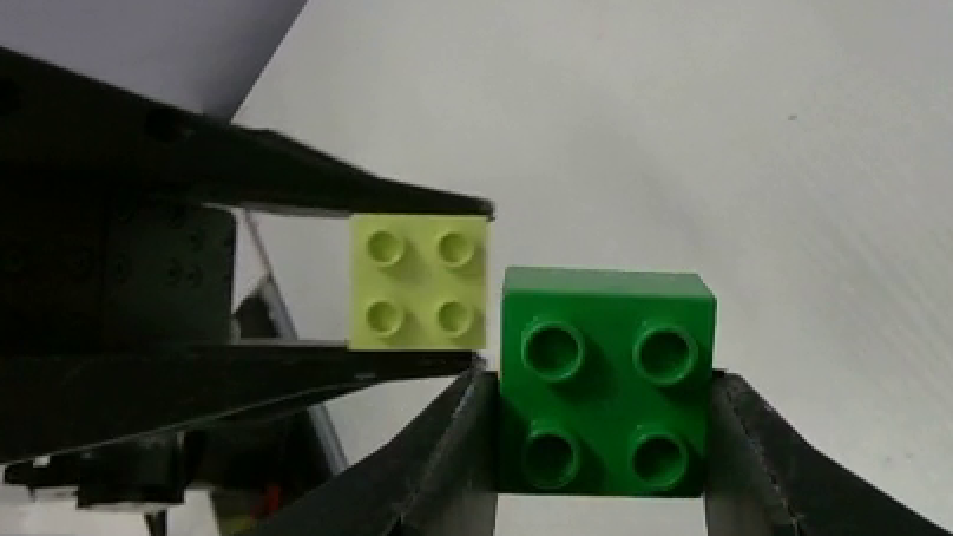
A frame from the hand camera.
Question: will need to grip the lime brick at (416, 265), how wide is it
A: 0.030 m
B: 0.043 m
Answer: A

Question: Let me know the depth of the lime brick at (416, 265).
A: 0.215 m
B: 0.122 m
C: 0.069 m
Answer: A

Question: Give me the range from the camera to the dark green lego at (605, 360).
A: 0.135 m
B: 0.035 m
C: 0.068 m
D: 0.018 m
Answer: A

